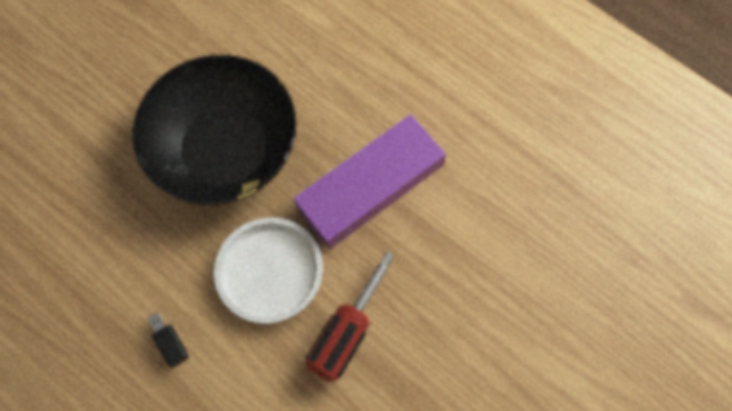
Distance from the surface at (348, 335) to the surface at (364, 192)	102 millimetres
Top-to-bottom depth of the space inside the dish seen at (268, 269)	8 millimetres
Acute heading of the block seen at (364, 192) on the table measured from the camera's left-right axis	37 degrees
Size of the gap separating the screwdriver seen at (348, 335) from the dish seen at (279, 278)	17 millimetres
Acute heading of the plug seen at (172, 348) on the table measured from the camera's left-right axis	57 degrees
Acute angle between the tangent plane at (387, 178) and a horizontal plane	0 degrees
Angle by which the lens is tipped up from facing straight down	20 degrees
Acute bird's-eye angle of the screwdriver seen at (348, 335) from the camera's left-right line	60 degrees
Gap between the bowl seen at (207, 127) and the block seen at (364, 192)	19 millimetres
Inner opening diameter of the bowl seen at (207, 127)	112 millimetres
